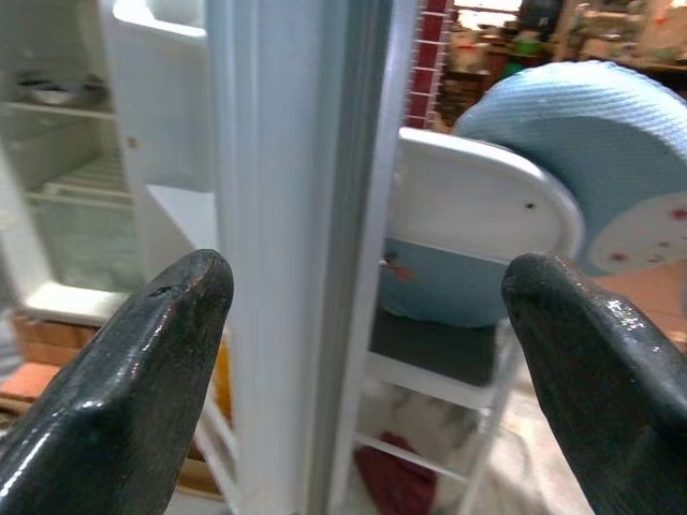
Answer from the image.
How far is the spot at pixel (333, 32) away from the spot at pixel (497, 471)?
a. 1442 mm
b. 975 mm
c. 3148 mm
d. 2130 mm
b. 975 mm
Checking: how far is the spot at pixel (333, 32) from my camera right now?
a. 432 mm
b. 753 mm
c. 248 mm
c. 248 mm
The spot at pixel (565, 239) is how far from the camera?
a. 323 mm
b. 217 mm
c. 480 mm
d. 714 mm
c. 480 mm
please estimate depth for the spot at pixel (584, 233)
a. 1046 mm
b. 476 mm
b. 476 mm
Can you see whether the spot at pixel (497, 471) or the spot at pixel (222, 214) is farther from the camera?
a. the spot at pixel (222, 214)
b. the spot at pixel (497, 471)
b. the spot at pixel (497, 471)
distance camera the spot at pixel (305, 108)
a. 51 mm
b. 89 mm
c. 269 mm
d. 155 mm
c. 269 mm
